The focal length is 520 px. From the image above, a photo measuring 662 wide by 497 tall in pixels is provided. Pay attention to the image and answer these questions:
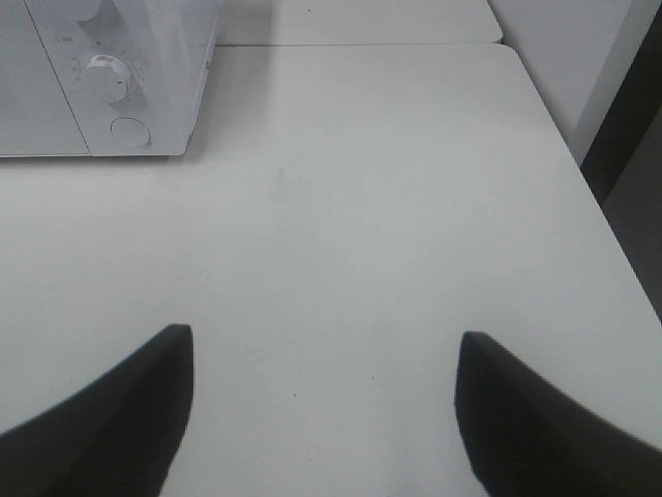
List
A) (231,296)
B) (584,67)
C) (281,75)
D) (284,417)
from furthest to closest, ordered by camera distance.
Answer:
1. (281,75)
2. (584,67)
3. (231,296)
4. (284,417)

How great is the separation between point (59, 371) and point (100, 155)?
0.732 ft

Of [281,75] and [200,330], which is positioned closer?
[200,330]

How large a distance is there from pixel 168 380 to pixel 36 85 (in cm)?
45.0

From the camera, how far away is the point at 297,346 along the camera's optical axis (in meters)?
0.39

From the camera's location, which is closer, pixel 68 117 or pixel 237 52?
pixel 68 117

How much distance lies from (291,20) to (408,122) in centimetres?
26.9

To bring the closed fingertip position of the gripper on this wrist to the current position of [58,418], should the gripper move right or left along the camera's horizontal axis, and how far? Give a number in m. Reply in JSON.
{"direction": "left", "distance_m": 0.040}

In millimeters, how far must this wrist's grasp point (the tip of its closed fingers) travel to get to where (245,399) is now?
263

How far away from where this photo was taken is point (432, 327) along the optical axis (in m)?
0.40

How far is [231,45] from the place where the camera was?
0.68m

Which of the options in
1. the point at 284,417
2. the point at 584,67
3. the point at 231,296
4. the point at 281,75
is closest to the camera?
the point at 284,417

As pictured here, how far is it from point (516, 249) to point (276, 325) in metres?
0.22

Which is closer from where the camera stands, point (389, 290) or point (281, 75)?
point (389, 290)

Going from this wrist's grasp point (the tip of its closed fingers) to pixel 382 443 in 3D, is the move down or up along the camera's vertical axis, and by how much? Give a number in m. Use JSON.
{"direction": "down", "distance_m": 0.109}

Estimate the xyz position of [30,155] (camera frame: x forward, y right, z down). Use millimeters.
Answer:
(512, -295, -72)

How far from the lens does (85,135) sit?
49.5cm

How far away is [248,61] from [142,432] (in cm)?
62.1

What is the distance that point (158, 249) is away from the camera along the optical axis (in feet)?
1.49

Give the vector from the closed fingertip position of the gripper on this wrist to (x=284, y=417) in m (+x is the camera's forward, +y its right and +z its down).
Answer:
(0.232, -0.032, 0.097)

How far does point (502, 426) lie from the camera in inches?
3.83

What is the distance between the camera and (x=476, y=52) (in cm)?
66.7

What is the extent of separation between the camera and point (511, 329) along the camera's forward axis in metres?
0.40

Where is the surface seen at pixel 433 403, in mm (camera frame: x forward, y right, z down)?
(357, 71, 120)

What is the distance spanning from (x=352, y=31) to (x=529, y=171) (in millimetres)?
327

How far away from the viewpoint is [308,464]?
33.2 cm

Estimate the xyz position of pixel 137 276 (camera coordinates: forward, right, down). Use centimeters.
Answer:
(43.4, -16.2, 4.0)
